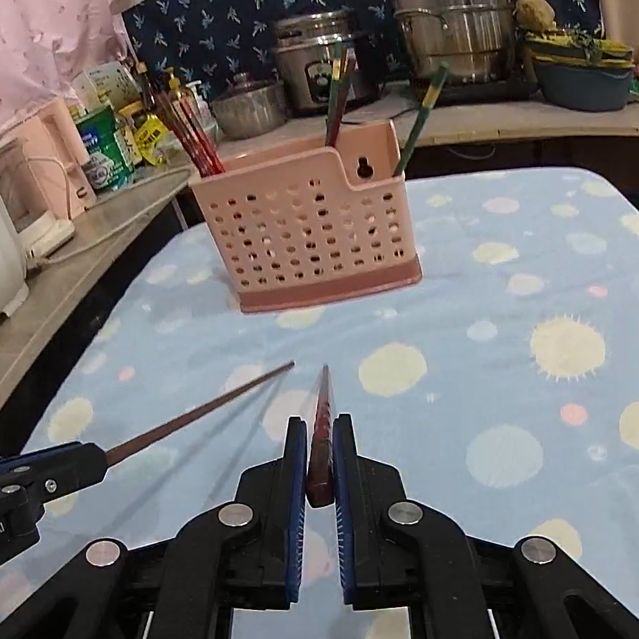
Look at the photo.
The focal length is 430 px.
the basket_width: 180 mm
direct distance the basket at (311, 234)–the rice cooker at (318, 61): 718 mm
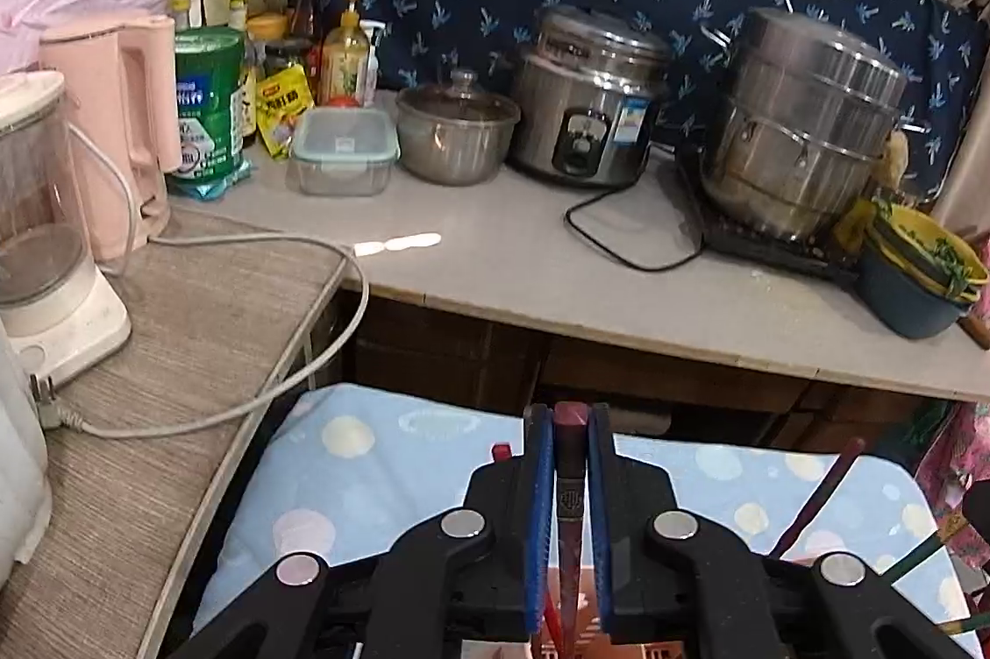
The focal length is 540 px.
the small lidded pot_width: 171 mm
direct distance the pink kettle at (122, 114)–the stacked steel steamer at (801, 123): 811 mm
